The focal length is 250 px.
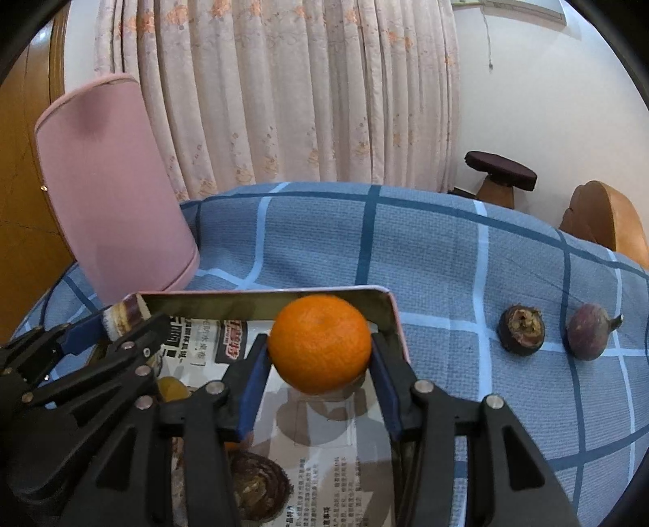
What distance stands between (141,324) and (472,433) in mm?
160

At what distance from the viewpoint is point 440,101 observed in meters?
1.37

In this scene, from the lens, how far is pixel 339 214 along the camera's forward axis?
21.6 centimetres

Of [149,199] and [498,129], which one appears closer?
[149,199]

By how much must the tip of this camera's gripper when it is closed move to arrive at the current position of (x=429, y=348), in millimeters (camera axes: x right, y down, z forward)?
(77, 13, 27)

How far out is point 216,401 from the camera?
0.218ft

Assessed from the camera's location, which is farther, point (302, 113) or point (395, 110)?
point (395, 110)

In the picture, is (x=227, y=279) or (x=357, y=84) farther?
(x=357, y=84)

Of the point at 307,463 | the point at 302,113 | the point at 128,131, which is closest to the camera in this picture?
the point at 307,463

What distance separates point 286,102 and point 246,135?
0.824 feet

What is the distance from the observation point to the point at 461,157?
1.88 meters

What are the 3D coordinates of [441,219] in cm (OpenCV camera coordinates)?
(10.8, -5.1, 19.1)

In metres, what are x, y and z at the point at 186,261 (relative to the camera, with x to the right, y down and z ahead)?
(-0.136, -0.017, 0.234)

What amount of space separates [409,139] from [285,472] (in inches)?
68.56

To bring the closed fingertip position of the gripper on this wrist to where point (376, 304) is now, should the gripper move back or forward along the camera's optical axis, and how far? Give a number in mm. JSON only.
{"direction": "forward", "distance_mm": 22}

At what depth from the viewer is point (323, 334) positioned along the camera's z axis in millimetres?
95

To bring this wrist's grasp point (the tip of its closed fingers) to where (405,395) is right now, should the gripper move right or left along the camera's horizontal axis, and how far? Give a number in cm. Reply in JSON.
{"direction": "right", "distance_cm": 2.8}

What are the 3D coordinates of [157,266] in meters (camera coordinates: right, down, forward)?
(-0.150, -0.010, 0.200)

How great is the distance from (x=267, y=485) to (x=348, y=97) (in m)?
1.28

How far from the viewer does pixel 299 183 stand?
0.26 m

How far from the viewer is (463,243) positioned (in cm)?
18.3

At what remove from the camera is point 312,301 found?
109mm

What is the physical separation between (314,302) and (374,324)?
0.07 meters

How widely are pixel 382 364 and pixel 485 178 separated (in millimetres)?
2049

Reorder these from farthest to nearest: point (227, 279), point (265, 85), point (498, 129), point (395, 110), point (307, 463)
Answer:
point (498, 129)
point (395, 110)
point (265, 85)
point (227, 279)
point (307, 463)

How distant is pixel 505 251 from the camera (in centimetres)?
16.9

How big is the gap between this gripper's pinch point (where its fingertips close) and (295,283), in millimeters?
98
